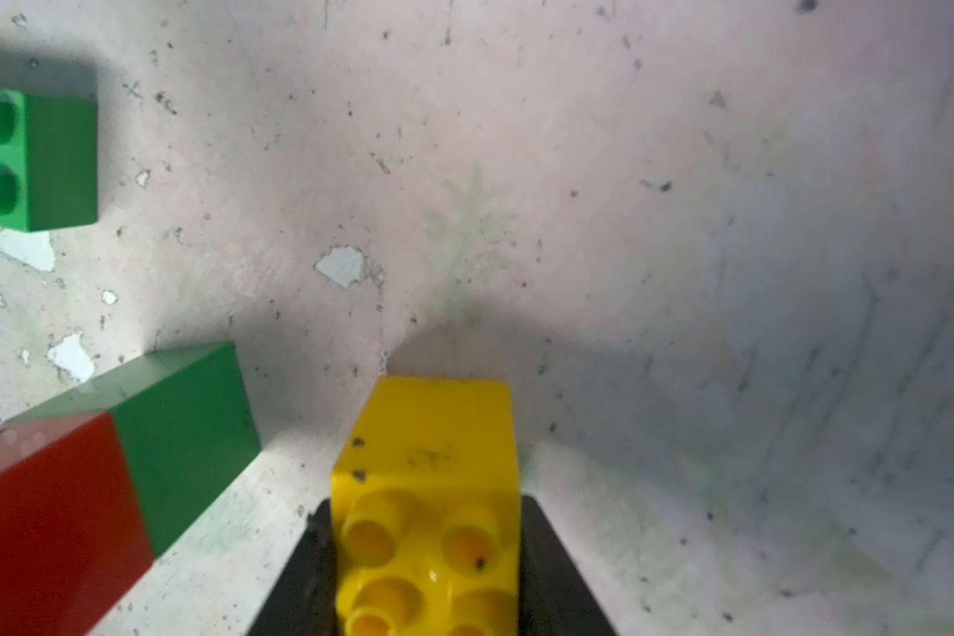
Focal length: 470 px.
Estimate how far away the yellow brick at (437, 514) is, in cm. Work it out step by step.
True size ≈ 3.1 cm
Edge pixels: (332, 514), (519, 514)
Apparent size = 519 - 332 = 187 px
Depth = focal length × true size / apparent size = 470 × 3.1 / 187 = 7.8 cm
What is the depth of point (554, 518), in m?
0.116
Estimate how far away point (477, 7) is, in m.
0.102
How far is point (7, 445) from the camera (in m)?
0.085
